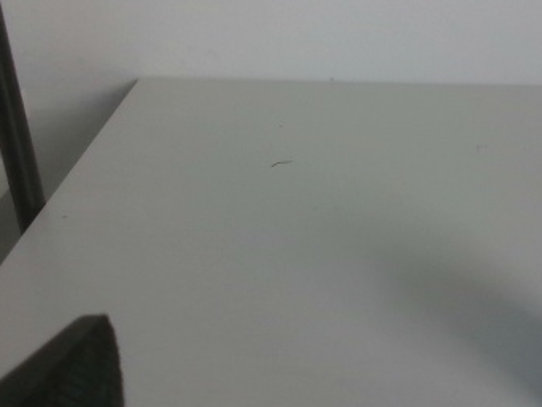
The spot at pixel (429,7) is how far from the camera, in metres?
0.594 m
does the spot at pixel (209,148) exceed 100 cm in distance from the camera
nope
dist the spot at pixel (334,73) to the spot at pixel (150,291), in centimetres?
31.8 cm
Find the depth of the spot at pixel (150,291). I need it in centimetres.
39.6 cm
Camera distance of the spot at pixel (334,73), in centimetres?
64.0 cm
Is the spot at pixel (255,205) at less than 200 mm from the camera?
nope
